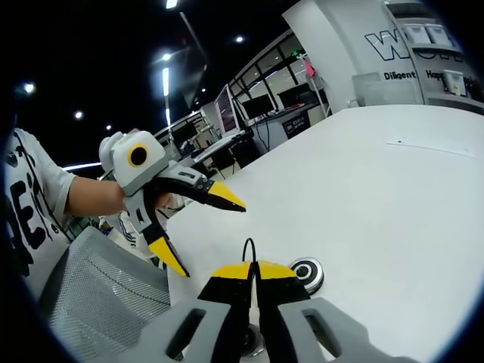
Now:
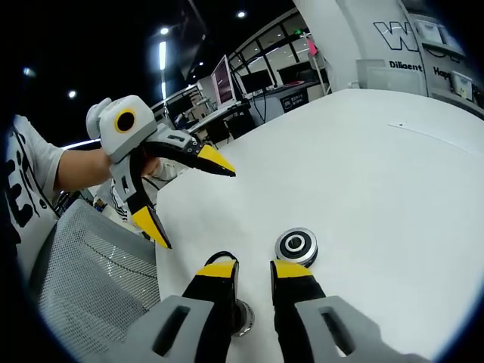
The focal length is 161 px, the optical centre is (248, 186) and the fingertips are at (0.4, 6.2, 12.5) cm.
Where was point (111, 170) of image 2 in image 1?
[125, 202]
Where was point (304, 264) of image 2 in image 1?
[311, 289]
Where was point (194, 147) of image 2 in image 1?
[205, 183]
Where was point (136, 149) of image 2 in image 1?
[149, 183]
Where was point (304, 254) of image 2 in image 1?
[311, 281]
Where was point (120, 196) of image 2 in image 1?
[135, 226]
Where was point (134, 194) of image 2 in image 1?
[149, 226]
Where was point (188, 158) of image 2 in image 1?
[199, 194]
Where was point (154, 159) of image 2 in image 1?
[166, 194]
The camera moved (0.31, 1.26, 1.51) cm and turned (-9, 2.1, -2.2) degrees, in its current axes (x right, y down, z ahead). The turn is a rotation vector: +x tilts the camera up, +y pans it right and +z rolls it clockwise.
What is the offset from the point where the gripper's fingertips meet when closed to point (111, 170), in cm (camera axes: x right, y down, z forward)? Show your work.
In image 1: (125, 202)
Lens distortion: too large to triangulate
Depth by eye ≈ 14.7 cm
Right of the camera ≈ -17.4 cm
Down from the camera ≈ -2.0 cm
Offset = (right, down, depth) − fingertips = (-17.4, -2.0, 14.7) − (0.4, 6.2, 12.5) = (-17.8, -8.2, 2.2) cm
Between the fingers? no
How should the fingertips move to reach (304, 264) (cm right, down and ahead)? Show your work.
In image 1: (311, 289)
Lens distortion: too large to triangulate
Depth by eye ≈ 12.8 cm
Right of the camera ≈ 5.0 cm
Down from the camera ≈ 7.1 cm
Offset = (right, down, depth) − fingertips = (5.0, 7.1, 12.8) − (0.4, 6.2, 12.5) = (4.6, 0.9, 0.3) cm
Between the fingers? maybe
